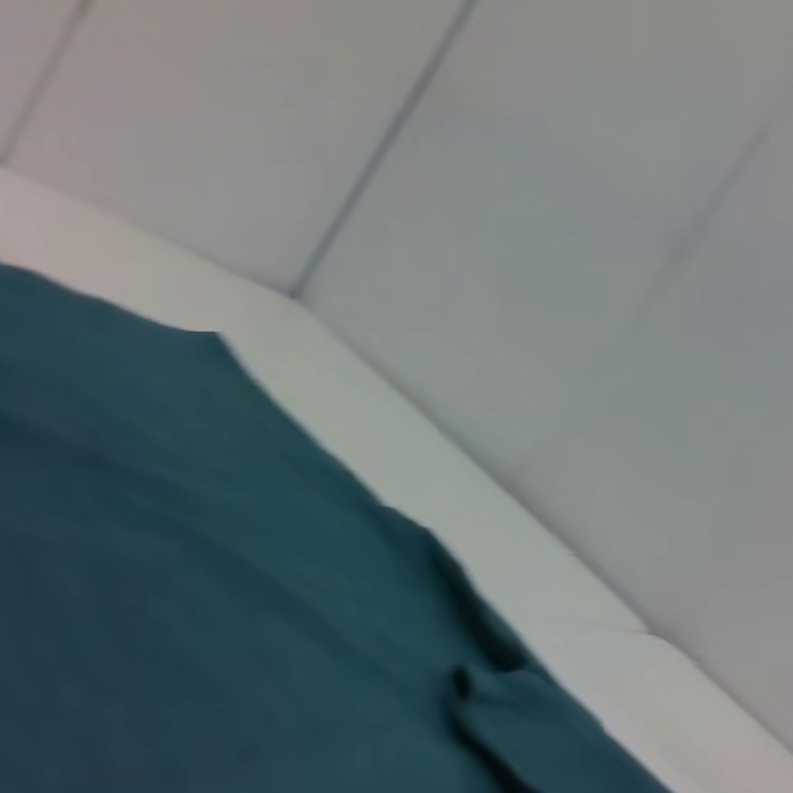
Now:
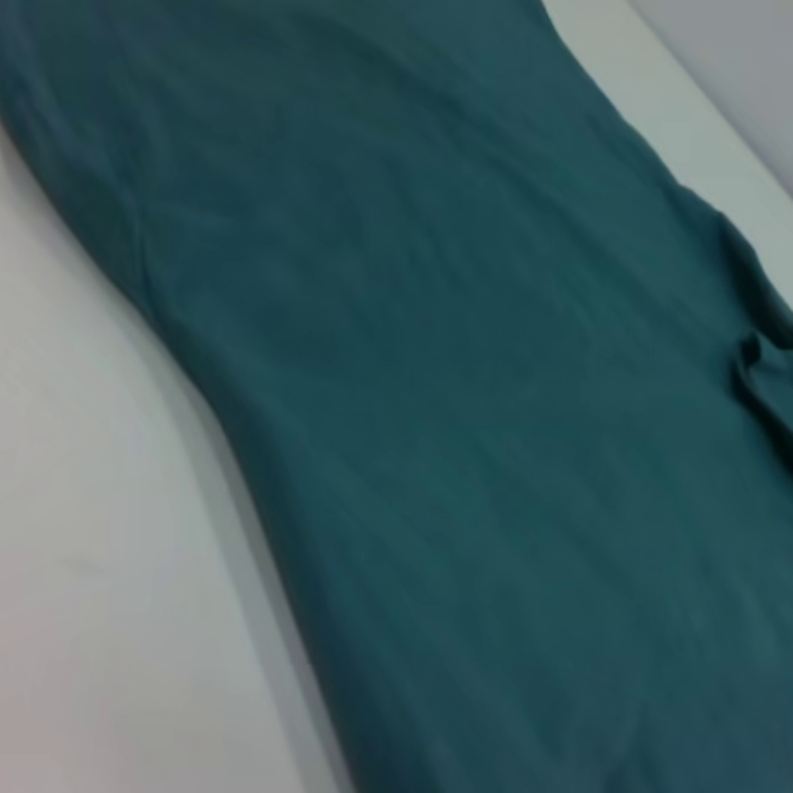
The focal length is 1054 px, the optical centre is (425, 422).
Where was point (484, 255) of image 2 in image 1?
[139, 636]
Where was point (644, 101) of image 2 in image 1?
[348, 422]
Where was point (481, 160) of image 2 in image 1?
[147, 520]
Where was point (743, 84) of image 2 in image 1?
[446, 393]
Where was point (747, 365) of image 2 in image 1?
[462, 698]
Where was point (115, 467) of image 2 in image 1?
out of view
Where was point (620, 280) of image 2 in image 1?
[314, 627]
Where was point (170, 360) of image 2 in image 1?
out of view
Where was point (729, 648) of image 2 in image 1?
out of view
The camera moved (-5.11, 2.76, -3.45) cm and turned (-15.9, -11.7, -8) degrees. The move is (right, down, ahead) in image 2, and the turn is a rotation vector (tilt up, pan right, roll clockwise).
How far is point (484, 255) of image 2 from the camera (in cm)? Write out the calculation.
Match in image 1: (139, 636)
Lens distortion: small
Without the rotation = (139, 636) rotated by (15.9, 11.7, 8) degrees = (358, 313)
Parallax in x = 358 − 484 = -126 px
Pixels from centre = 358 − 425 = -67 px
Depth = (focal length × move right − pixels from centre × move ahead) ÷ parallax = (1054 × (-5.11) − (-67) × (-3.45)) ÷ (-126) = (-5385.94 − 231.15) ÷ (-126) = -5617.09 ÷ (-126) = 44.6 cm
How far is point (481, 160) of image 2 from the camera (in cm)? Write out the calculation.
Match in image 1: (147, 520)
Lens distortion: small
Without the rotation = (147, 520) rotated by (15.9, 11.7, 8) degrees = (376, 202)
Parallax in x = 376 − 481 = -105 px
Pixels from centre = 376 − 425 = -49 px
Depth = (focal length × move right − pixels from centre × move ahead) ÷ parallax = (1054 × (-5.11) − (-49) × (-3.45)) ÷ (-105) = (-5385.94 − 169.05) ÷ (-105) = -5554.99 ÷ (-105) = 52.9 cm
